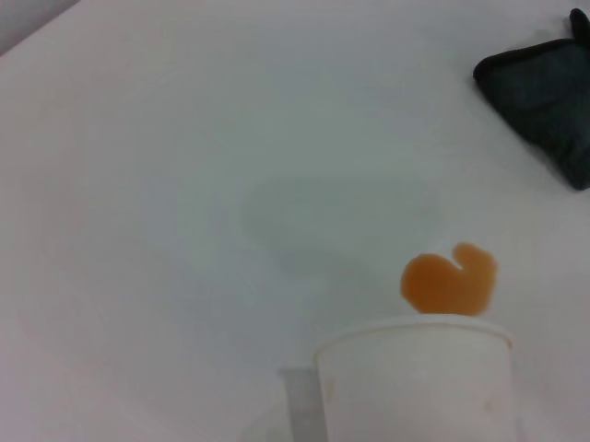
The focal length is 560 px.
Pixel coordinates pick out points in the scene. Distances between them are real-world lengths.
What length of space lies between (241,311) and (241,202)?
64mm

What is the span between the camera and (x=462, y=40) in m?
0.394

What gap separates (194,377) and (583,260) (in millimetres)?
202

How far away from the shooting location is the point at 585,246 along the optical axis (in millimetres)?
295

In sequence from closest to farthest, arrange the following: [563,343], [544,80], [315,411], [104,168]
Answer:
[315,411] → [563,343] → [104,168] → [544,80]

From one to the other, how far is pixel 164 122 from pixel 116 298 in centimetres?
11.6

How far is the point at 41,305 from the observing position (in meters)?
0.252

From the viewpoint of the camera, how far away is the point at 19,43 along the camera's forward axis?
0.355 meters

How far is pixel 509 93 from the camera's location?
348 mm

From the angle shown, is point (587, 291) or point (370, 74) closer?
point (587, 291)

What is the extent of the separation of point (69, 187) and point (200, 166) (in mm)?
68

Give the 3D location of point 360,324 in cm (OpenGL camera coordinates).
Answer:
(3.3, -4.7, -25.8)

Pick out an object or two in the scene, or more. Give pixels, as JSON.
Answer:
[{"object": "cup", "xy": [415, 381]}]

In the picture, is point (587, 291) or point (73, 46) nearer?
point (587, 291)

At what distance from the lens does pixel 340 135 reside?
33.0 cm

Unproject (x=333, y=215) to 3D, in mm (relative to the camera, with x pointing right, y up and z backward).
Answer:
(23, 4, -295)

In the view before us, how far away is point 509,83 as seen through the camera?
352mm

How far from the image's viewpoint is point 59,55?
13.82 inches
